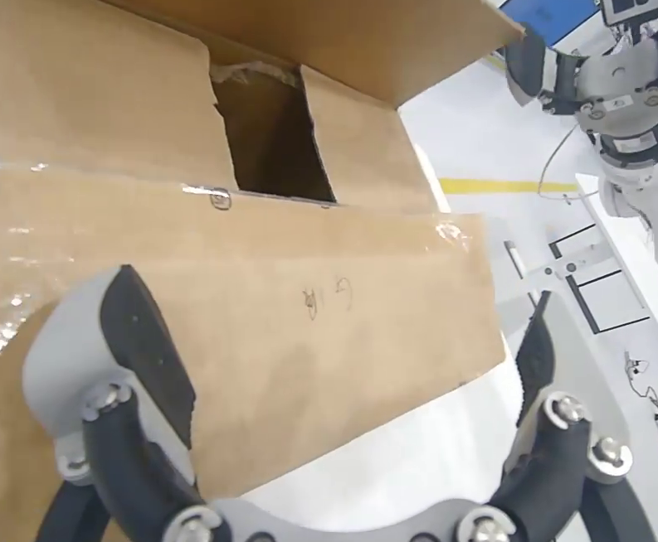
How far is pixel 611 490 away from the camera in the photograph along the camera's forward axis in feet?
0.237

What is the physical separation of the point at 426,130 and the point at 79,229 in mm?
2415

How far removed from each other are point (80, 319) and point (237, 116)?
24.5 centimetres

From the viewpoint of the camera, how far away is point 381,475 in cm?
39.6

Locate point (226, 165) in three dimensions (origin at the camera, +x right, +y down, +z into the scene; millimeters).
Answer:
(-55, -57, 212)

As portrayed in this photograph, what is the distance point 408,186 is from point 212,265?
20.7cm

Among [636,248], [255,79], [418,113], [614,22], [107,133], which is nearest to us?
[107,133]

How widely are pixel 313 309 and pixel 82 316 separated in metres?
0.118

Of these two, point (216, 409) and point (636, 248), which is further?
point (636, 248)

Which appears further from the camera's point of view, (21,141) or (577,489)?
(21,141)

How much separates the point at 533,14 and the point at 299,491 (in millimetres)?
4346

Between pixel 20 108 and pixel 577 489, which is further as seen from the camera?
pixel 20 108

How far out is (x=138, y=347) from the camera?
0.320 feet

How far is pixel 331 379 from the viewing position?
0.635ft

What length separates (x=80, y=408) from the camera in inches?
3.33

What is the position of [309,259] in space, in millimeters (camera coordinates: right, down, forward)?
(-10, -6, 204)

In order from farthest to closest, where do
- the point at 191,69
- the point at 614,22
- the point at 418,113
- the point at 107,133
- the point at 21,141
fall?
1. the point at 418,113
2. the point at 614,22
3. the point at 191,69
4. the point at 107,133
5. the point at 21,141

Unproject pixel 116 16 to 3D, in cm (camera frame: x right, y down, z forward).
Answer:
(-10.7, -12.8, 19.6)

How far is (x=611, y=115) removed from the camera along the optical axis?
0.963 ft

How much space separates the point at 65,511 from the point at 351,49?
28.6 centimetres

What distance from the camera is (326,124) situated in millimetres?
279

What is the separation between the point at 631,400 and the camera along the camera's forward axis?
8.547ft

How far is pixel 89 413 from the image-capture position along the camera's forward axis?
3.12 inches
